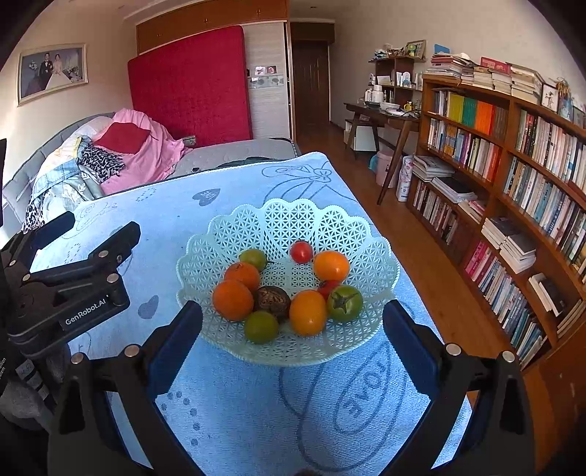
the red tomato at <302, 252> est. width: 28 mm
far object the pale blue lattice basket vs the dark brown round fruit: the pale blue lattice basket
direct distance the dark brown round fruit at <271, 300>–the pale blue lattice basket at <271, 229>: 117 mm
